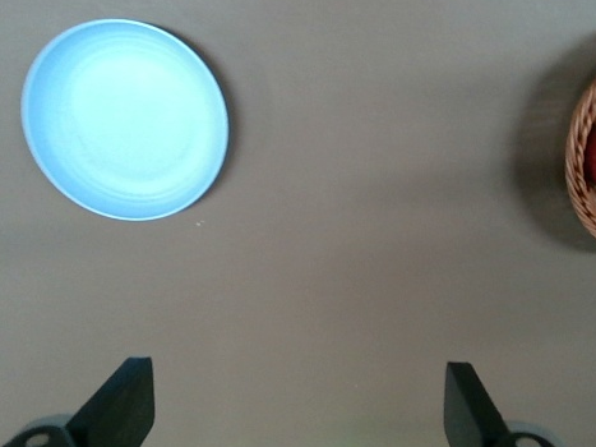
[request] How far does the camera sit from the spot at pixel (537, 24) in millimetres? Tell me briefly.
[reply] The camera depth at the spot at pixel (537, 24) is 472mm.
[request] Find the blue plate and give the pixel.
[reply] (125, 118)
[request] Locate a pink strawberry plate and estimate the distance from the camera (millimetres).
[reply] I can't answer that: there isn't a pink strawberry plate in the photo.
[request] please estimate depth for the spot at pixel (275, 415)
[millimetres] Answer in a sentence.
[reply] The camera is separated from the spot at pixel (275, 415) by 633mm.
